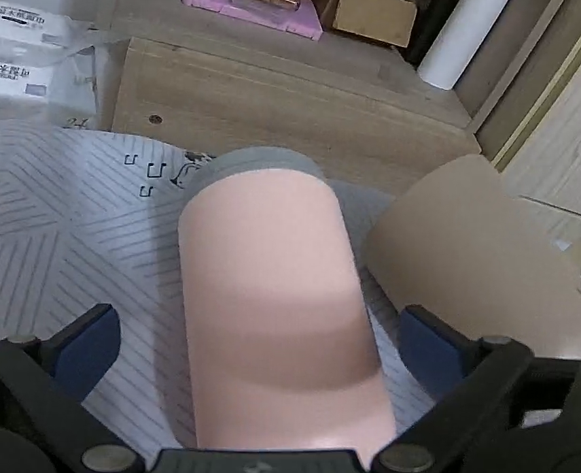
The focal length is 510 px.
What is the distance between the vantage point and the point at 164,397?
0.169 metres

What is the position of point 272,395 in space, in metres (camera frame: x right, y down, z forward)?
(-0.004, 0.043, 0.132)

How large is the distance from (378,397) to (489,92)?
57.2cm

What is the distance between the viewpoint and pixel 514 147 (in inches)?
23.54

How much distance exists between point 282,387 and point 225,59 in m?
0.442

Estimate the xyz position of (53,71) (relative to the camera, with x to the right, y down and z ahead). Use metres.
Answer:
(-0.315, -0.216, 0.596)

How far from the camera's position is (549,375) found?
0.288ft

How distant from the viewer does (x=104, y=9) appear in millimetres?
464

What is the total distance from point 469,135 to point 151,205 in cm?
51.9

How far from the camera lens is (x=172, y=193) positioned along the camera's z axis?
228 millimetres

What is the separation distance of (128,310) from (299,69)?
0.423 metres

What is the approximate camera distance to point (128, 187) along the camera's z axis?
22.1 centimetres

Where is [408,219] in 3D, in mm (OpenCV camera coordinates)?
(48, -6, 201)

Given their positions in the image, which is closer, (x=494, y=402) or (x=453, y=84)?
(x=494, y=402)

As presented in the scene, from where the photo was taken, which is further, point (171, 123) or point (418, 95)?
point (418, 95)

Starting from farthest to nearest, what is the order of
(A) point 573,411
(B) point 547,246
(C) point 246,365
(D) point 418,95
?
1. (D) point 418,95
2. (B) point 547,246
3. (C) point 246,365
4. (A) point 573,411

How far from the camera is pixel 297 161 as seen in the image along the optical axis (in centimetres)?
18.1

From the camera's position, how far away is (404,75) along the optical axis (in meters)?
0.634

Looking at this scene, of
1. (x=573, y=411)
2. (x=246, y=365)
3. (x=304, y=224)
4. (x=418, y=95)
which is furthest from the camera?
(x=418, y=95)

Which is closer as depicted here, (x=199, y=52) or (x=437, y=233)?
(x=437, y=233)

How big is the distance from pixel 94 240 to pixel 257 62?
37.9 cm

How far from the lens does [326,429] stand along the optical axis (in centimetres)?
12.8

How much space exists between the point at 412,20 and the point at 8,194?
1.939 feet
